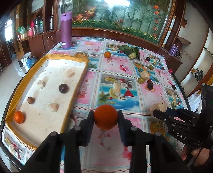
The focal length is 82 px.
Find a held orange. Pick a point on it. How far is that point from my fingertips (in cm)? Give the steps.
Where the fingertips would meet: pixel (105, 113), depth ~ 13.1 cm
Held orange: pixel (105, 117), depth ~ 9.7 cm
Forward = object depth - fingertip depth = 9.7 - 13.1 = -3.4 cm
Right of the fingertips ~ 0.1 cm
Down from the fingertips ~ -0.4 cm
Distance = sqrt(forward**2 + right**2 + down**2) = sqrt((-3.4)**2 + 0.1**2 + (-0.4)**2) = 3.4 cm
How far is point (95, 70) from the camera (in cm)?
28.6
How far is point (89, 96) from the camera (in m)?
0.217
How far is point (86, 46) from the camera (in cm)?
40.9
